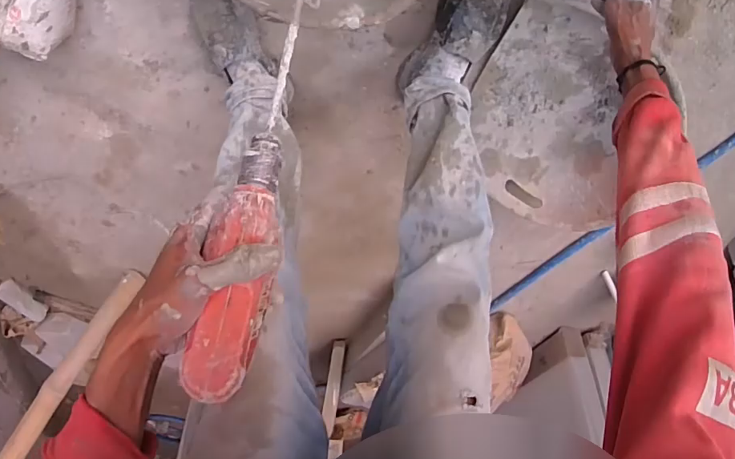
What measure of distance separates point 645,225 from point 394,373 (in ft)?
1.067

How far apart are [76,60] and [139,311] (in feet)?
2.308

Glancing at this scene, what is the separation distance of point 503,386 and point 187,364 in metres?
1.197

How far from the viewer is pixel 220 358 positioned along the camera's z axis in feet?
1.081

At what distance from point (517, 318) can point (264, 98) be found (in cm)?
113.8

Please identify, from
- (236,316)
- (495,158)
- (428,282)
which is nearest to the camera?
(236,316)

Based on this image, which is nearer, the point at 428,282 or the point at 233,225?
the point at 233,225

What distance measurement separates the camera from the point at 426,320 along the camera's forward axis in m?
0.562

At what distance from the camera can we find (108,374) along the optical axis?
1.004ft

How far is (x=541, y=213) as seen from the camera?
963mm

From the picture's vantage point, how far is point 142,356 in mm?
320

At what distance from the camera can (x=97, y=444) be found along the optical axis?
0.933 feet

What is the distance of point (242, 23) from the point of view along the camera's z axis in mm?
689

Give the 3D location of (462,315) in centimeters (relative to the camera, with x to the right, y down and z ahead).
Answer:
(10.9, 9.5, 54.2)

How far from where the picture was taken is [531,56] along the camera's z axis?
803 millimetres

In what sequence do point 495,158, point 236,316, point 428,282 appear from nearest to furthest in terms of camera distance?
point 236,316 < point 428,282 < point 495,158

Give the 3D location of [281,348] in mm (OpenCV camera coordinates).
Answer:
(-93, 135, 544)

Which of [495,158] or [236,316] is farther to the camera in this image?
[495,158]

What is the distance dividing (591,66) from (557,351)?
39.99 inches

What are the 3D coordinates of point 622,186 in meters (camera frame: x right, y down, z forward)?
(0.232, -0.033, 0.396)

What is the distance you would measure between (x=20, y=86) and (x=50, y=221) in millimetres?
489

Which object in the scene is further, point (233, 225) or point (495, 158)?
point (495, 158)

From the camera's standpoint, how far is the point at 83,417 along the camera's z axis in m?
0.289
